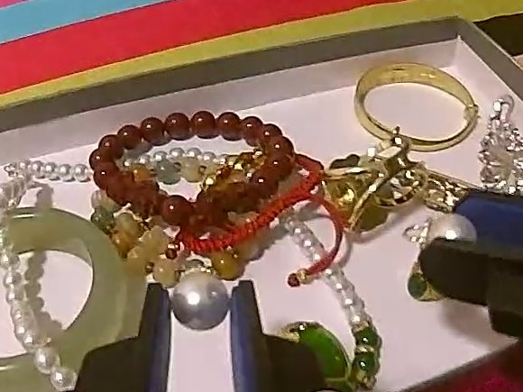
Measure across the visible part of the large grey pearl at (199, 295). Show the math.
True span ≈ 1.3 cm
Endpoints: (199, 274), (199, 330)
Span in the image = 330 - 274 = 56 px
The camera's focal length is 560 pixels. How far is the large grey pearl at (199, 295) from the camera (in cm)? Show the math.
Distance = focal length × true span / span in the image = 560 × 1.3 / 56 = 13.0 cm
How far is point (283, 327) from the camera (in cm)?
18.5
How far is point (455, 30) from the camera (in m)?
0.276
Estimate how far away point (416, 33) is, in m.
0.274
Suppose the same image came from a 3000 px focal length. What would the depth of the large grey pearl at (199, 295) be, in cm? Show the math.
Distance = focal length × true span / span in the image = 3000 × 1.3 / 56 = 69.6 cm
